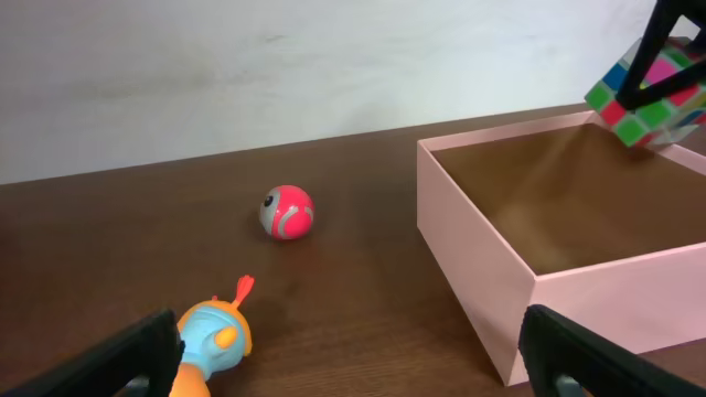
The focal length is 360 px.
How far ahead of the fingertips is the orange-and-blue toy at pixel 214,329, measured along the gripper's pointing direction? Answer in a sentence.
For the fingertips to be even with the orange-and-blue toy at pixel 214,329, the arm must advance 0.112 m.

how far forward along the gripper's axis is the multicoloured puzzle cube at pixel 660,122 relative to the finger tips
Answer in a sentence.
In the gripper's forward direction, the gap from the tips to the multicoloured puzzle cube at pixel 660,122 measures 0.175 m.

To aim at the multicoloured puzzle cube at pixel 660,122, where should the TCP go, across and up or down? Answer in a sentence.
You point straight at the multicoloured puzzle cube at pixel 660,122 after moving 0.213 m right and 0.011 m up.

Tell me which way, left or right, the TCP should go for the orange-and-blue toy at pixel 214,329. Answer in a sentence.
To center on the orange-and-blue toy at pixel 214,329, the arm must translate left.

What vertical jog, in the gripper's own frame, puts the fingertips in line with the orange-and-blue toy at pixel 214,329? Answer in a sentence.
In the gripper frame, the vertical correction needed to align with the orange-and-blue toy at pixel 214,329 is 0.118 m down.

